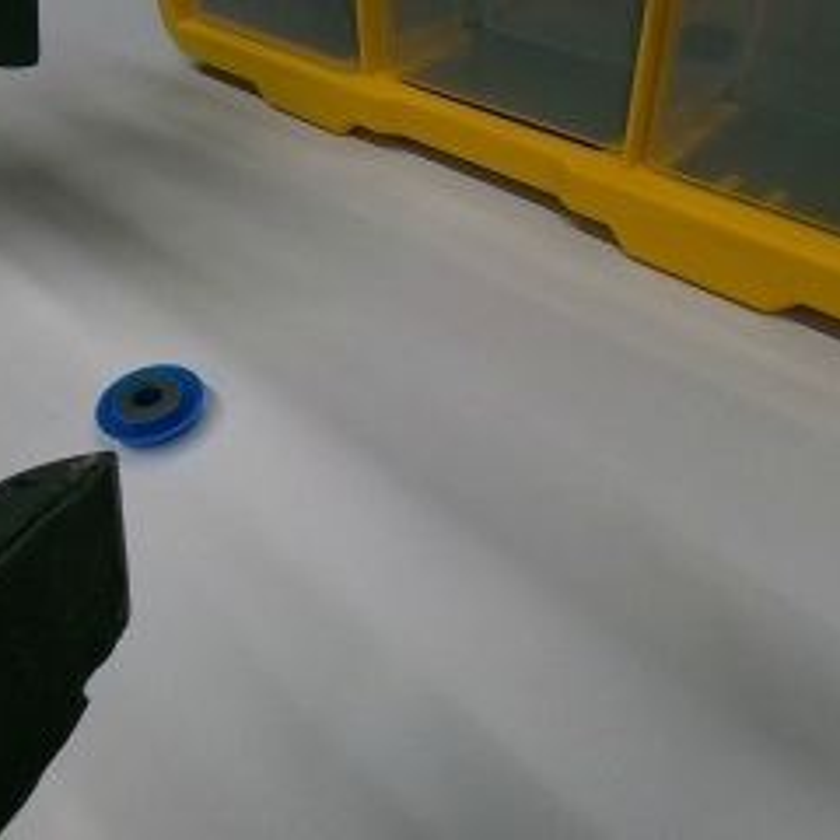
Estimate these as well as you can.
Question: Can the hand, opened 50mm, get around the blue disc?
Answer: yes

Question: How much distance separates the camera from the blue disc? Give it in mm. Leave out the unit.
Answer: 215

